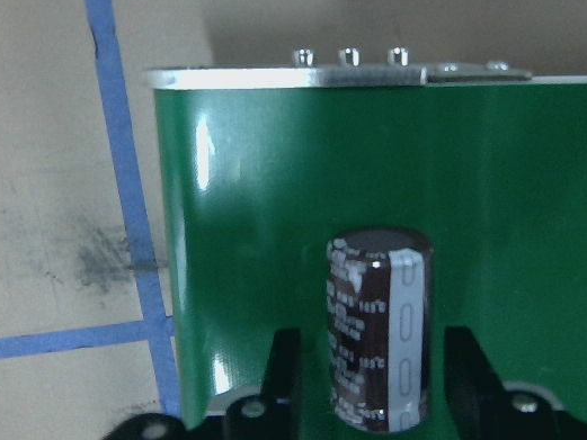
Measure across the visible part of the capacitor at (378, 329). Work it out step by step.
Real size: about 3.0 cm
Edges: (328, 329), (428, 329)
Size in the image = 428 - 328 = 100 px
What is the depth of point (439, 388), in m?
0.178
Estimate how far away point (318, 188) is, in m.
0.159
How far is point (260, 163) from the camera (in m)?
0.155
